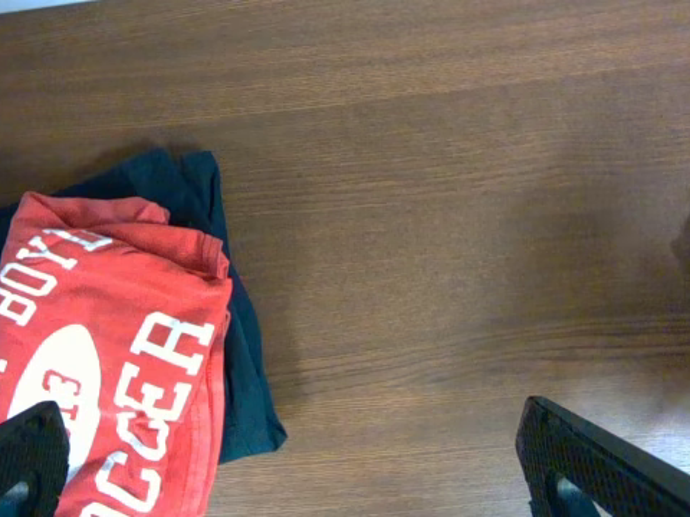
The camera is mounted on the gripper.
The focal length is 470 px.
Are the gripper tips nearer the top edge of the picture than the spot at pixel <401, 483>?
yes
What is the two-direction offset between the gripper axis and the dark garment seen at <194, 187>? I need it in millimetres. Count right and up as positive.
-94, -58
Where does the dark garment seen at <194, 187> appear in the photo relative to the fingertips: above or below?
above
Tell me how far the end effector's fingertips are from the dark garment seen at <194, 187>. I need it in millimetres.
362
